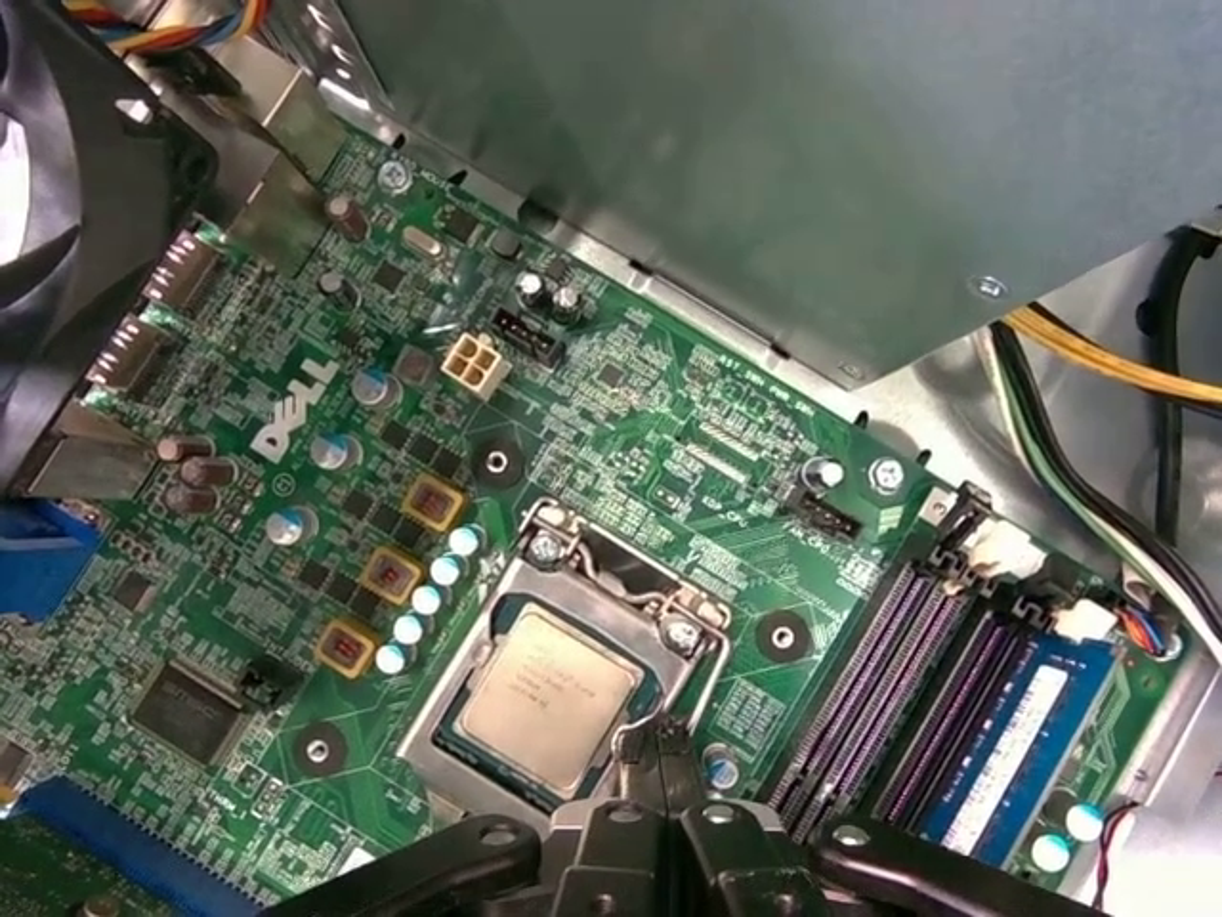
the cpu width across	3.1 centimeters
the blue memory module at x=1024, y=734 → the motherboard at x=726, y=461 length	8.2 centimeters
